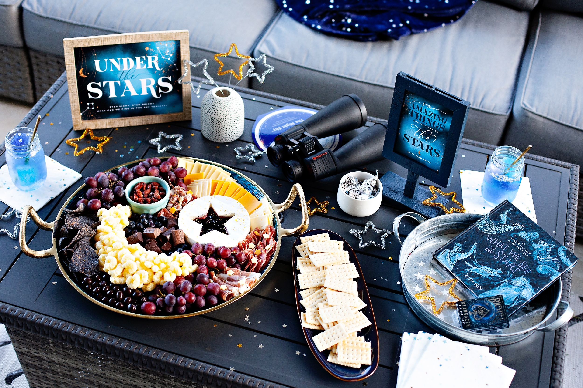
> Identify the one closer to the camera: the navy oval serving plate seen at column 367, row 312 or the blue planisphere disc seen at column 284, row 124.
The navy oval serving plate.
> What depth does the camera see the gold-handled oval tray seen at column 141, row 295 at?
Looks like 4.2 feet.
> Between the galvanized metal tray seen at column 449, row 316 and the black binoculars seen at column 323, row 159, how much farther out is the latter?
by 0.7 feet
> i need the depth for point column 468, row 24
It's about 7.2 feet away.
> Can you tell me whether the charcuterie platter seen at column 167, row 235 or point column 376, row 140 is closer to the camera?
The charcuterie platter seen at column 167, row 235 is closer.
